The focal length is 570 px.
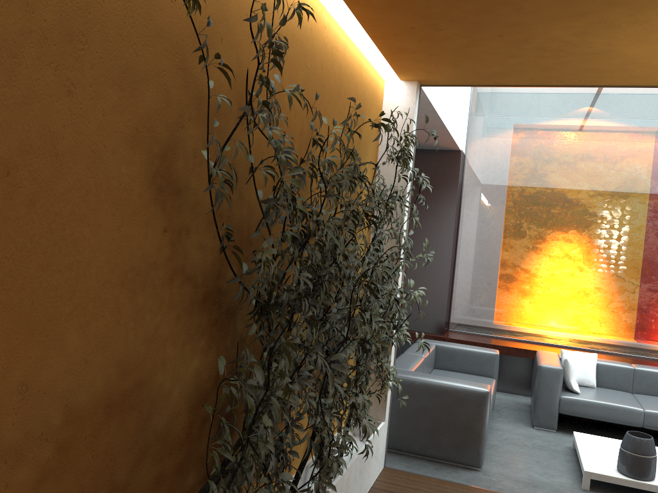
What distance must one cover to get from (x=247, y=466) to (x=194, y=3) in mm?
1384

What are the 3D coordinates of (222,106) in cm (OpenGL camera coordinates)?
(-40, 53, -214)

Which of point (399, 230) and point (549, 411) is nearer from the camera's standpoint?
point (399, 230)

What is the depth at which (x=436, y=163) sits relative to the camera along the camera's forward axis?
291 inches

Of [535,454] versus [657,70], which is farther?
[535,454]

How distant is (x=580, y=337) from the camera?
728cm

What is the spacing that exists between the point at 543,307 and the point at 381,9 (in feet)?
18.0

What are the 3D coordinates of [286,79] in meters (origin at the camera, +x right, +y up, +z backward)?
(-0.20, 0.78, -2.66)

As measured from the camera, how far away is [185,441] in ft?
6.95

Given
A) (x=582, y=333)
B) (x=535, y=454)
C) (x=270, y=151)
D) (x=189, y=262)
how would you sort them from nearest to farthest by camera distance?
(x=189, y=262) < (x=270, y=151) < (x=535, y=454) < (x=582, y=333)

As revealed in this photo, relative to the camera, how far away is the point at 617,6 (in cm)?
270

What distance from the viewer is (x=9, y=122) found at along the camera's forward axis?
128 centimetres

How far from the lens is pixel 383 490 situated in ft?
13.3

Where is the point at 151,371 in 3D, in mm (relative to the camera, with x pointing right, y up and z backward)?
(-584, -412, -1879)

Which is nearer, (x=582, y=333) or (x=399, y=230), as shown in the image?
(x=399, y=230)

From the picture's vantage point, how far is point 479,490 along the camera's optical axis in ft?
13.8

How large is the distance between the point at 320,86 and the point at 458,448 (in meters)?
3.13

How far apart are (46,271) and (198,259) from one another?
704 mm

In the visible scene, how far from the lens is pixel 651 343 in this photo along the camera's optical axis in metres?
7.02

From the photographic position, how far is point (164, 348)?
1.94m

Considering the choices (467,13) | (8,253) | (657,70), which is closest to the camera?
(8,253)

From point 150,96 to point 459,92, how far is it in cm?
550

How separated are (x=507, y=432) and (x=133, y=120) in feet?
16.6
